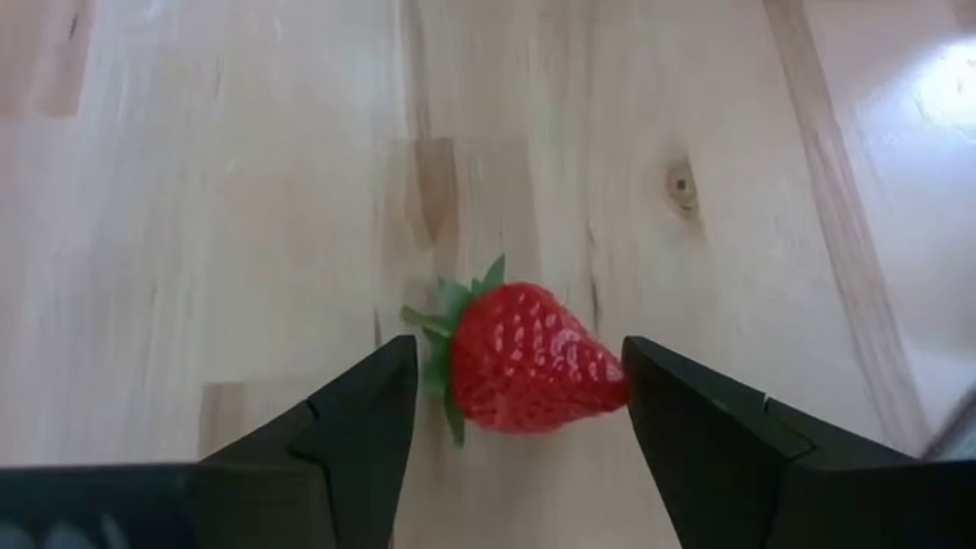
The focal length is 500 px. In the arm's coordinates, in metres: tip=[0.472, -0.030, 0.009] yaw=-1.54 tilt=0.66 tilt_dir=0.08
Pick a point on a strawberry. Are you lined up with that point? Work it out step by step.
Strawberry: at (523, 374)
Going straight down, the gripper lands at: (533, 357)
Offset right in the image ≈ -0.003 m
Offset up in the image ≈ -0.004 m
Image right, in the arm's axes = (cos(yaw), sin(yaw)) = (cos(-1.54), sin(-1.54)) = (0.031, -1.000)
Image up, in the arm's axes = (-sin(yaw), cos(yaw)) = (1.000, 0.031)
Move = offset right × image right + offset up × image up = -0.003 × (0.031, -1.000) + (-0.004) × (1.000, 0.031) = (-0.004, 0.003) m
Goal = tip + move = (0.472, -0.030) + (-0.004, 0.003) = (0.468, -0.027) m
Distance to move = √((-0.004)² + 0.003²) = 0.005 m
Lined up (within 0.02 m)? 0.005 < 0.02, so yes
